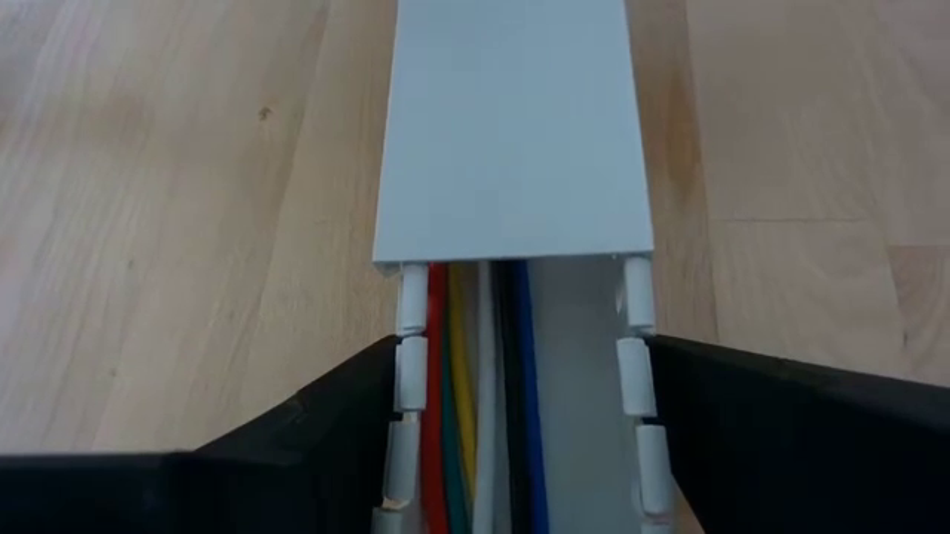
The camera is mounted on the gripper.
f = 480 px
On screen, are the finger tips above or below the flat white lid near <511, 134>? The finger tips appear below the flat white lid near <511, 134> in the image.
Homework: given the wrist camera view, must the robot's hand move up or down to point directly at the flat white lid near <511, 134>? In the picture, up.
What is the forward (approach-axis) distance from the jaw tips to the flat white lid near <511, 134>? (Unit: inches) 0.2 inches along the approach axis.
